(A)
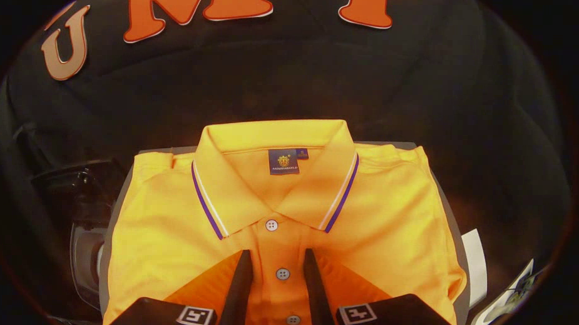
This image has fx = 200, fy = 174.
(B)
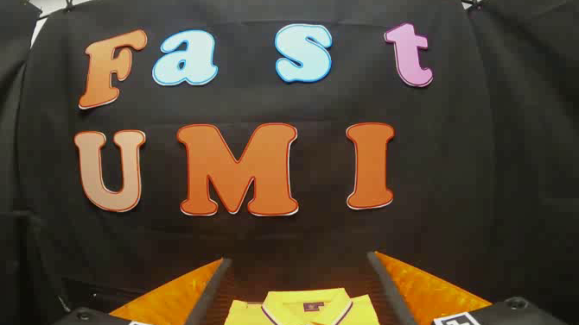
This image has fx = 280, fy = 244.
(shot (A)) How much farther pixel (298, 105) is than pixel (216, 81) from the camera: 0.10m.
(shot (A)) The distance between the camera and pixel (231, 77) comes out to 0.45m.
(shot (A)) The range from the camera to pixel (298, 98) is 0.54m.
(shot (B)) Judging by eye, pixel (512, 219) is 0.82m from the camera.
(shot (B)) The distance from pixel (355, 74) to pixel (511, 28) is 0.81m.
